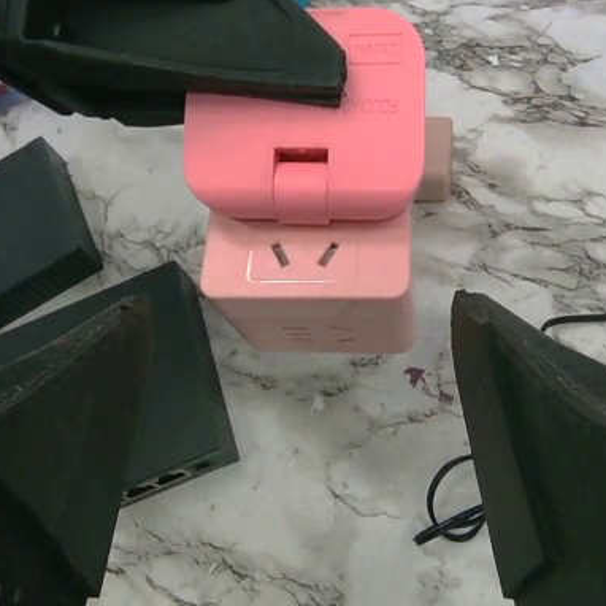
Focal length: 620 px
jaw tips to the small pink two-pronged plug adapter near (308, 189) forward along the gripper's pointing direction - 0.03 meters
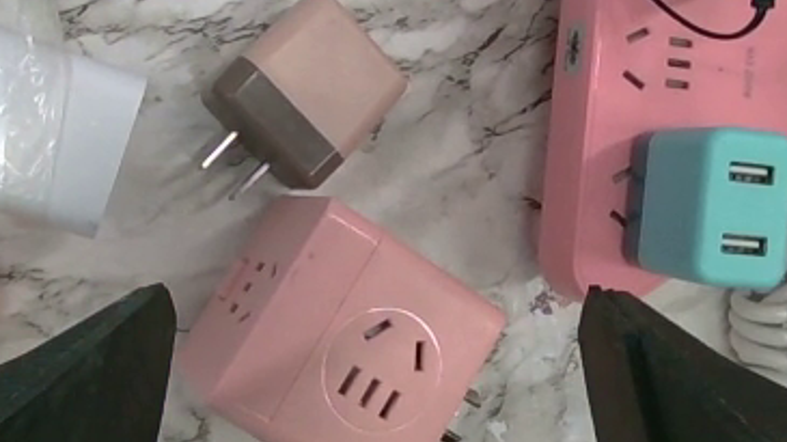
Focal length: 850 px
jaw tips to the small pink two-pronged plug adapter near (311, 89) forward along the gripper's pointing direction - 0.09 meters
